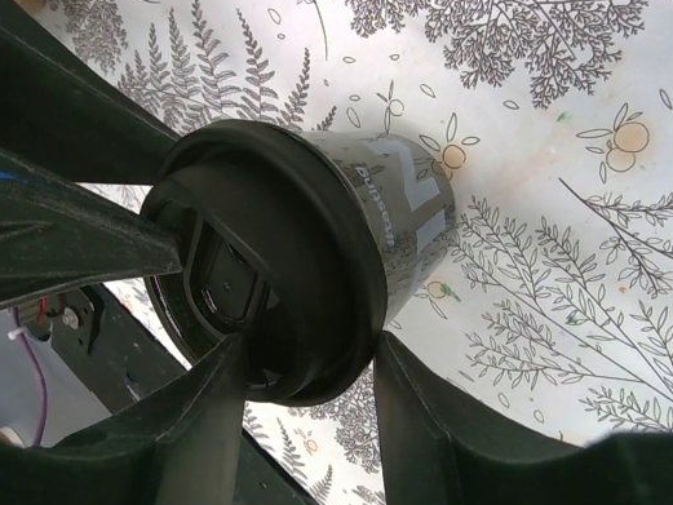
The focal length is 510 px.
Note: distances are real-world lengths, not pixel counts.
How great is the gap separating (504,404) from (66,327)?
14.90 inches

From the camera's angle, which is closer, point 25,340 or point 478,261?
point 478,261

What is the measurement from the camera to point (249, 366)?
14.5 cm

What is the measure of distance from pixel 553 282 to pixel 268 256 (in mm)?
129

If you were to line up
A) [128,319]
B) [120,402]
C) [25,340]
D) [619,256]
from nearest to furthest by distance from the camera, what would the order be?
[619,256] → [128,319] → [120,402] → [25,340]

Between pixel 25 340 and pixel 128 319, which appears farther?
pixel 25 340

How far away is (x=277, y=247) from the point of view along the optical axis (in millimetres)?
120

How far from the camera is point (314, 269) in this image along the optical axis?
12.2 cm

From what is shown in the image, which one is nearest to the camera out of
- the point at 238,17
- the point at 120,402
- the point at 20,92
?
the point at 20,92

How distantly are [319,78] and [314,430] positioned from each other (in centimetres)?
19.7

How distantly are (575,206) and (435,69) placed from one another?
0.073 m

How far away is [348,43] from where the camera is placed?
0.217 m

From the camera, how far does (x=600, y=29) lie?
0.554 ft

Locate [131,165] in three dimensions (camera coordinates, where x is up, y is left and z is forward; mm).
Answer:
(29, 69, 170)

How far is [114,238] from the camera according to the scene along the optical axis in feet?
0.432

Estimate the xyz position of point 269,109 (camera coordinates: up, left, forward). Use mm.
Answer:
(69, 33, 249)

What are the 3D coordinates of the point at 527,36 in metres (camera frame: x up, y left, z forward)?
(0.074, -0.066, 0.180)

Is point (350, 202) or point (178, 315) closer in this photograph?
point (350, 202)

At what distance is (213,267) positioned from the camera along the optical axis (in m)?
0.154

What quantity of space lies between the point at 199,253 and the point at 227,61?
141 millimetres

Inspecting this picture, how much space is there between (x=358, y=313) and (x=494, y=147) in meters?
0.103

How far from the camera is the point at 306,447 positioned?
1.008 ft

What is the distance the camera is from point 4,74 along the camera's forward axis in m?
0.144
